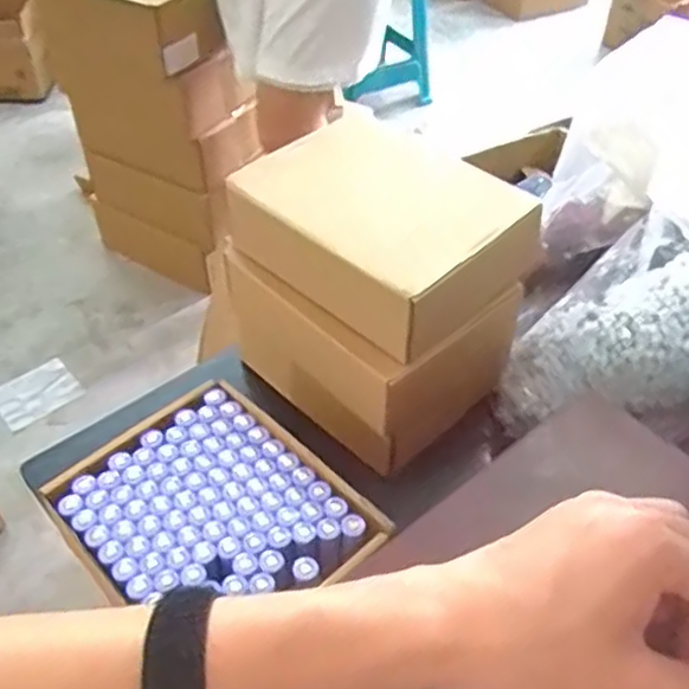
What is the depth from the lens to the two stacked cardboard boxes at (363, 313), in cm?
54.0
